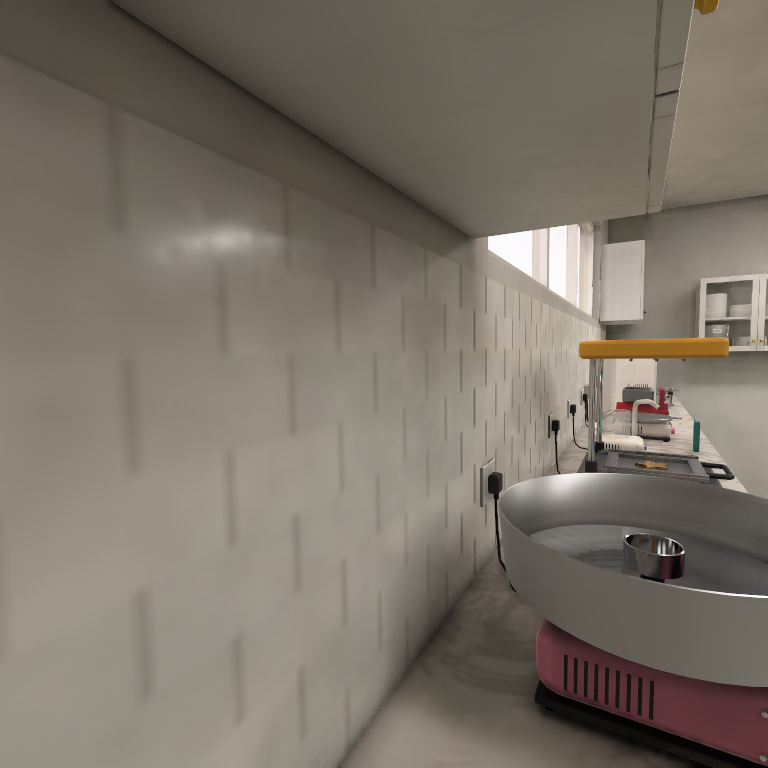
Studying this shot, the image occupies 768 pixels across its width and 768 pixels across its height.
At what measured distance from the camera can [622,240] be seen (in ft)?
13.741

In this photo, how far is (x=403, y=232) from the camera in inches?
23.50

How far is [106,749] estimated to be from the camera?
27.1 cm

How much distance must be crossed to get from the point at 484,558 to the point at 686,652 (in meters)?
0.552

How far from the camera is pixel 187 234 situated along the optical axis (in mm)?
311

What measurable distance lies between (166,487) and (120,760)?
168 millimetres

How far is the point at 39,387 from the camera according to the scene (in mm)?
236

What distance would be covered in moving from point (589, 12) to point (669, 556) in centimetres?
57.4

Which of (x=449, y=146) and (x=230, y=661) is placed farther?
(x=449, y=146)

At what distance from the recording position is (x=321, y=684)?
458mm

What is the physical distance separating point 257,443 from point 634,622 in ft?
1.312

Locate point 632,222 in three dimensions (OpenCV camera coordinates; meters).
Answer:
(2.307, -1.499, 4.138)

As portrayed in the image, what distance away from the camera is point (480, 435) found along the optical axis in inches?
35.72

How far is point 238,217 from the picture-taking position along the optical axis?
350 millimetres

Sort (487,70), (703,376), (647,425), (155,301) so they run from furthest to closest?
(703,376) → (647,425) → (487,70) → (155,301)

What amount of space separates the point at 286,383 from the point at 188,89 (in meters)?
0.230

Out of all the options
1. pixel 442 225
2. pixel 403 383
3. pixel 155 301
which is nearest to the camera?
pixel 155 301

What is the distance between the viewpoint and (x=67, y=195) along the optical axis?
9.67 inches

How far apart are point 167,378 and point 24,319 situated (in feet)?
0.282

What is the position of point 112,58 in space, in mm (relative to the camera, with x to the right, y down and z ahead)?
(-162, -194, 266)

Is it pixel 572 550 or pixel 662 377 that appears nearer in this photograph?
pixel 572 550

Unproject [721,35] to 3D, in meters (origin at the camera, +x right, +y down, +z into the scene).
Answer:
(1.343, -1.387, 1.773)

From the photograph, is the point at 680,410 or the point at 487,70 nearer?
the point at 487,70
